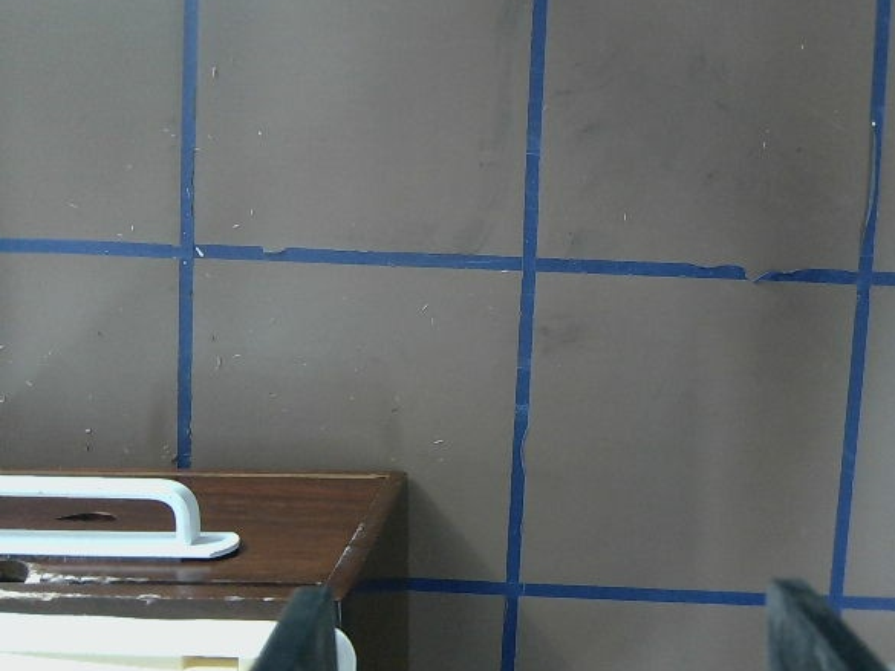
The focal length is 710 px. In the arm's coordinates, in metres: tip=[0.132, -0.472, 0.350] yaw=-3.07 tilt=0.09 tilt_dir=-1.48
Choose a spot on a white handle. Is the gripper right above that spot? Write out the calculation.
White handle: pixel (185, 541)
Spot straight below the gripper: (515, 416)
Gap right in the picture ≈ -0.184 m
Gap up in the picture ≈ -0.049 m
Picture right, in the arm's axes = (cos(yaw), sin(yaw)) = (cos(-3.07), sin(-3.07)) = (-0.997, -0.072)
Picture up, in the arm's axes = (-sin(yaw), cos(yaw)) = (0.072, -0.997)
Move = gap right * picture right + gap up * picture up = -0.184 * (-0.997, -0.072) + (-0.049) * (0.072, -0.997) = (0.180, 0.062) m
Goal = tip + move = (0.132, -0.472) + (0.180, 0.062) = (0.312, -0.410) m
Distance to move = sqrt(0.180^2 + 0.062^2) = 0.190 m
Lined up (within 0.02 m)? 0.190 >= 0.02, so no
